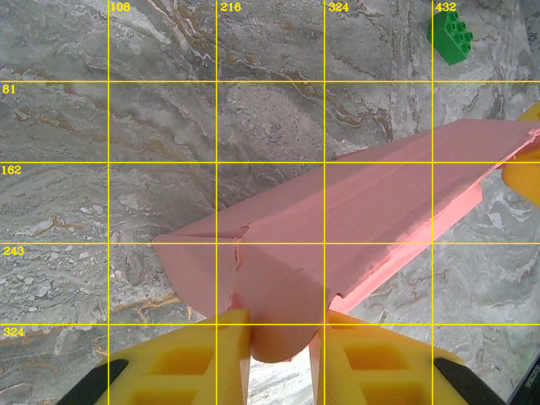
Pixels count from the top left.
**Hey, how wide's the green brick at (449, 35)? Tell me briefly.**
Around 0.037 m, I'd say.

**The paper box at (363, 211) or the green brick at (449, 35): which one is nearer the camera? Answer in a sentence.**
The paper box is closest.

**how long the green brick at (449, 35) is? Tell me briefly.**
Best guess, 0.056 m.

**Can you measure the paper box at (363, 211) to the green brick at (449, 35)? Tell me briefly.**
About 0.328 m.

